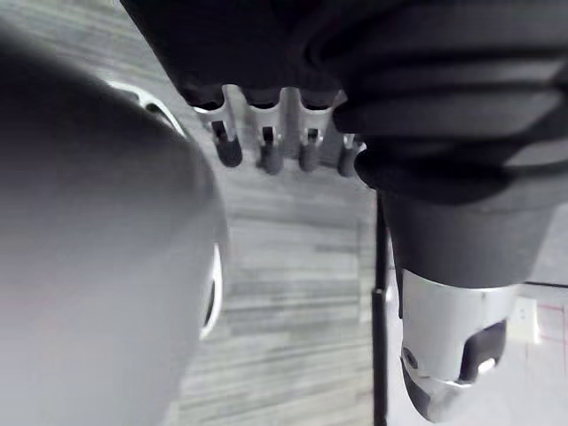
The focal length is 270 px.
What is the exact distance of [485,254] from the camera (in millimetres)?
71

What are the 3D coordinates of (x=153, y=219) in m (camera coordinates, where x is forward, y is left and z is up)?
(0.112, 0.058, 0.001)

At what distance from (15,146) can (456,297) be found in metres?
0.13

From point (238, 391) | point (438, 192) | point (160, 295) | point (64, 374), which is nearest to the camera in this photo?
point (438, 192)

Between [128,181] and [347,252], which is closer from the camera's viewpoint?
[128,181]

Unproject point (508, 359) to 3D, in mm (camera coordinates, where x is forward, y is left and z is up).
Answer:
(589, -475, -305)

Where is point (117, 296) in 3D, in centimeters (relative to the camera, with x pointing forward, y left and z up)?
(9.5, 6.2, -2.7)

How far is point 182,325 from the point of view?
0.14 meters

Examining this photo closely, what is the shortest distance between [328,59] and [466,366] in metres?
0.10

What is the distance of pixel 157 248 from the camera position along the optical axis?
113mm

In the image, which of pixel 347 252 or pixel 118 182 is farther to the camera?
pixel 347 252

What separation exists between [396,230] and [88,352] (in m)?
0.11

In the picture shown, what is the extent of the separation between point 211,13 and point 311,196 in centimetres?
69.0

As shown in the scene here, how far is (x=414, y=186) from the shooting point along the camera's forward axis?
6.5 cm

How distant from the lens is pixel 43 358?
3.10 inches

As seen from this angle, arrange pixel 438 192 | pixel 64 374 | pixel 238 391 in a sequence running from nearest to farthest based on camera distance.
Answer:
1. pixel 438 192
2. pixel 64 374
3. pixel 238 391

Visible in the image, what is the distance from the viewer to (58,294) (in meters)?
0.08

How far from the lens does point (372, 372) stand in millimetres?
787

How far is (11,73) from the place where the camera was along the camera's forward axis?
0.09 metres

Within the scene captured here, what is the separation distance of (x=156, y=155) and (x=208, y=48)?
6.6cm

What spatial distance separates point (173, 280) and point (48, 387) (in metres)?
0.05

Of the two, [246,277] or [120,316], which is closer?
[120,316]

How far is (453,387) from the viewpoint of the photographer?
92mm
